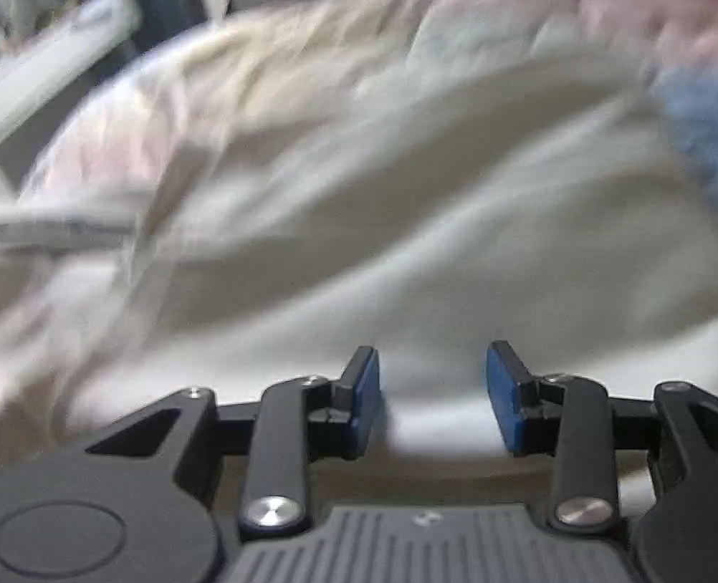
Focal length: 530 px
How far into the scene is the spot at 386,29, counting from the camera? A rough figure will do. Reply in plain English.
Relative to the camera, the spot at 386,29 sits at a depth of 0.5 meters.
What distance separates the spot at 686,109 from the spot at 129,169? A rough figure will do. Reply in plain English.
The estimated distance from the spot at 129,169 to the spot at 686,109 is 0.4 meters.
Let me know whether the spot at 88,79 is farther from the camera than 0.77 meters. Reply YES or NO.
YES
